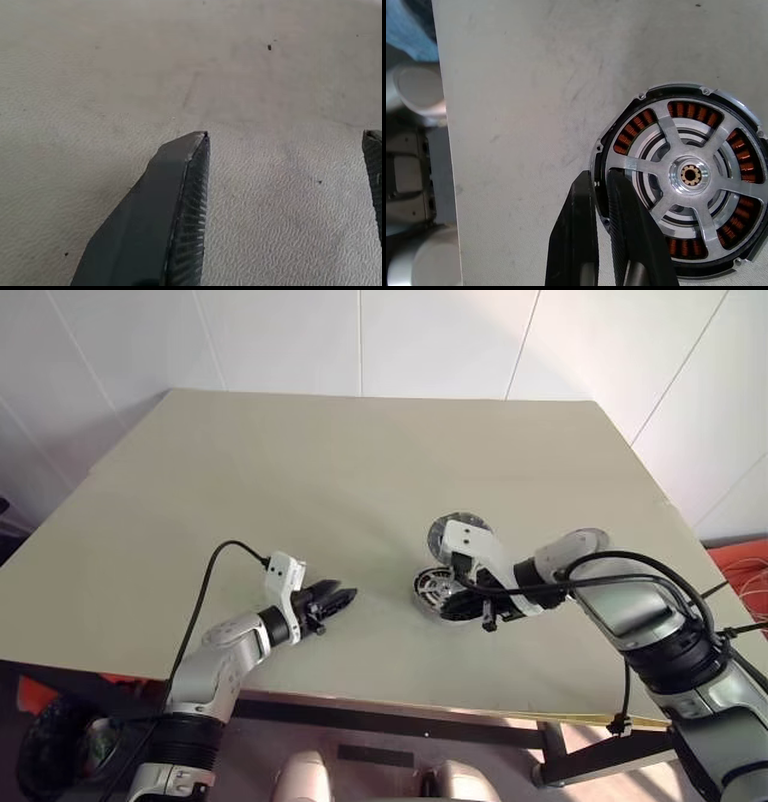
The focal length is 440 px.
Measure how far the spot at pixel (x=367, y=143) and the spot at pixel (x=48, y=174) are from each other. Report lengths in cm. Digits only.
8
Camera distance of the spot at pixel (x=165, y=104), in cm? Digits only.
13
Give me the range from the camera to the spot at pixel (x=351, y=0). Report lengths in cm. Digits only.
20
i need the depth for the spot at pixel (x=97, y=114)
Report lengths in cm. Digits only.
12
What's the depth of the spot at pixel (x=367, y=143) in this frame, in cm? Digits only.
11
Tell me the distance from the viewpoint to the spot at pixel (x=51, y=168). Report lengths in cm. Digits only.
11
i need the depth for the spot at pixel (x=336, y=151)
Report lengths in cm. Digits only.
13
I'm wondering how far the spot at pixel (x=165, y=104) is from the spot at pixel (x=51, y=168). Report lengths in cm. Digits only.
4
